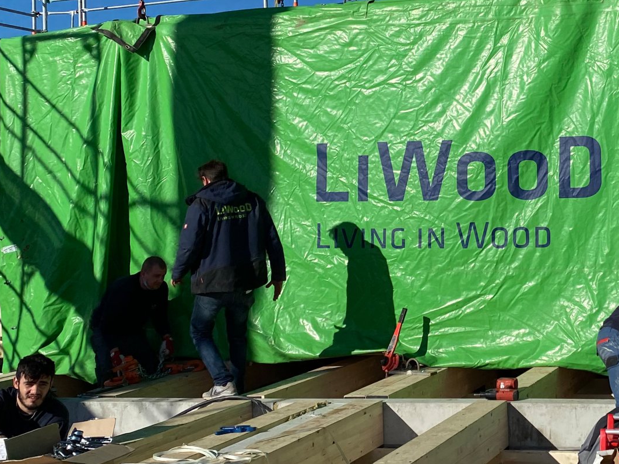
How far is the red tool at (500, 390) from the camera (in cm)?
547.7
